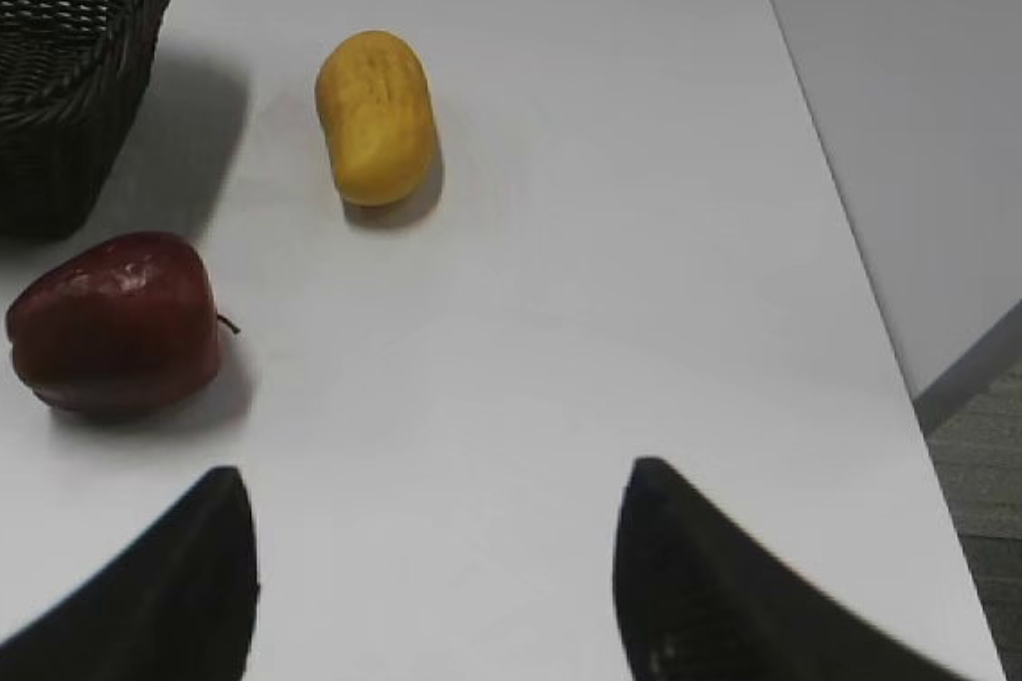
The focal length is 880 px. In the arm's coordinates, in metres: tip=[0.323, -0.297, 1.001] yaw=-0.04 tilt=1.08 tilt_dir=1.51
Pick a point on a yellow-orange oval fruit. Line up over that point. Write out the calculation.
Yellow-orange oval fruit: at (378, 115)
Spot straight below the gripper: below the image
Error right in the image ≈ -0.019 m
Error up in the image ≈ 0.318 m
Image right, in the arm's axes = (cos(yaw), sin(yaw)) = (cos(-0.04), sin(-0.04)) = (0.999, -0.040)
Image up, in the arm's axes = (-sin(yaw), cos(yaw)) = (0.040, 0.999)
Move = error right × image right + error up × image up = -0.019 × (0.999, -0.040) + 0.318 × (0.040, 0.999) = (-0.006, 0.318) m
Target = tip + move = (0.323, -0.297) + (-0.006, 0.318) = (0.317, 0.021) m
Distance to move = √((-0.006)² + 0.318²) = 0.318 m
Lined up to begin with (within 0.02 m)? 0.318 ≥ 0.02, so no
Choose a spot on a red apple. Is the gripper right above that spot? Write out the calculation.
Red apple: at (114, 322)
Spot straight below the gripper: below the image
Error right in the image ≈ -0.115 m
Error up in the image ≈ 0.163 m
Image right, in the arm's axes = (cos(yaw), sin(yaw)) = (cos(-0.04), sin(-0.04)) = (0.999, -0.040)
Image up, in the arm's axes = (-sin(yaw), cos(yaw)) = (0.040, 0.999)
Move = error right × image right + error up × image up = -0.115 × (0.999, -0.040) + 0.163 × (0.040, 0.999) = (-0.108, 0.167) m
Target = tip + move = (0.323, -0.297) + (-0.108, 0.167) = (0.215, -0.130) m
Distance to move = √((-0.108)² + 0.167²) = 0.199 m
Lined up (within 0.02 m)? 0.199 ≥ 0.02, so no
